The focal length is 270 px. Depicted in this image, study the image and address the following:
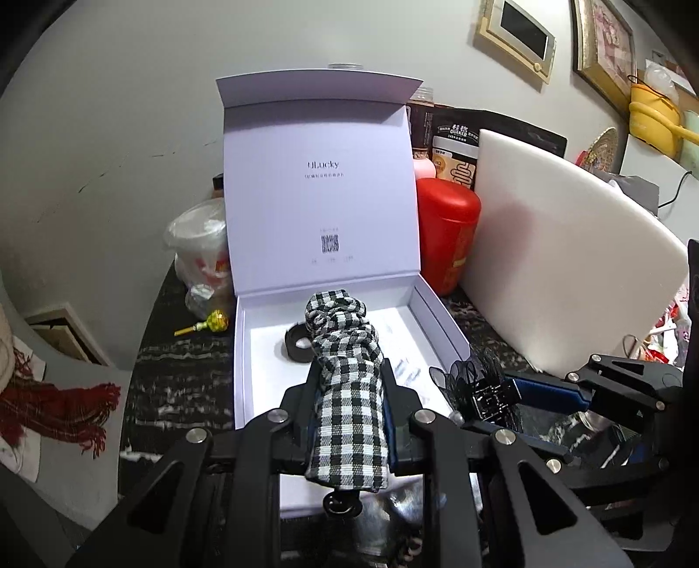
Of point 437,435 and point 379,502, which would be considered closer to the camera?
point 437,435

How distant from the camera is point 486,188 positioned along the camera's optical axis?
299 millimetres

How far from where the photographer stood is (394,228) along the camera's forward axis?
308 mm

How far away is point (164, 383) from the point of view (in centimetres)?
24.8

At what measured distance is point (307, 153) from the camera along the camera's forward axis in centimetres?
26.6

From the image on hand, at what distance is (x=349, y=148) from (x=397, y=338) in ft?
0.762

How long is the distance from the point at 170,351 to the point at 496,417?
347mm

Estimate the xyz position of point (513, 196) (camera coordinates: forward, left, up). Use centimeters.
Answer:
(25.8, -19.5, 11.7)

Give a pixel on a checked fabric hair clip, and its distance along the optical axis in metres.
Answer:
(345,393), 0.081 metres

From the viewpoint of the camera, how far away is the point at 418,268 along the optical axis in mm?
329

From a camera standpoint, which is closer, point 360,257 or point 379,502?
point 379,502

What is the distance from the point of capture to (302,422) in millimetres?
75

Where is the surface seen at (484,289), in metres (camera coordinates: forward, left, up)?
(0.348, -0.194, 0.010)

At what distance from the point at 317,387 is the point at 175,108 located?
486 mm

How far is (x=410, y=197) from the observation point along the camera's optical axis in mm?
304

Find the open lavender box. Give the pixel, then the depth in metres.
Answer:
(441,326), 0.291 metres

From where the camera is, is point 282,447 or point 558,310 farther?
point 558,310

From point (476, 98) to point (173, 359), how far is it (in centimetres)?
68.4

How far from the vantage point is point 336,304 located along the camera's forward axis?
12.1 cm
